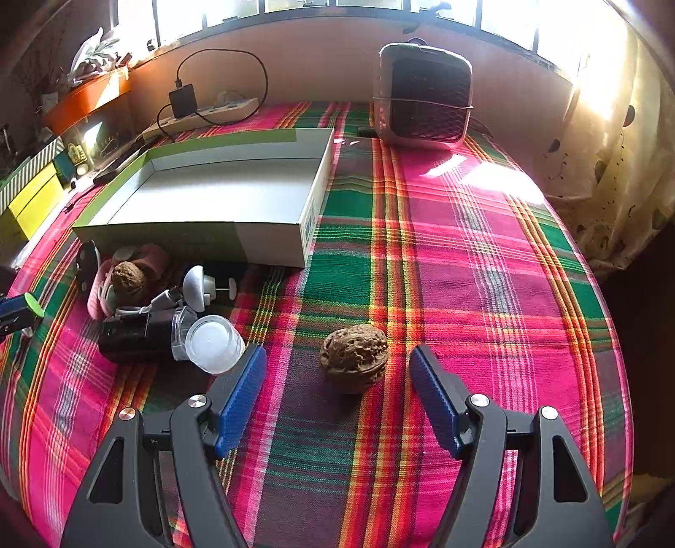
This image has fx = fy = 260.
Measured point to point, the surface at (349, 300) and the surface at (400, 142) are 0.223m apart.
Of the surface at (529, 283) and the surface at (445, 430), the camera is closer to the surface at (445, 430).
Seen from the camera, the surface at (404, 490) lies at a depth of 0.083m.
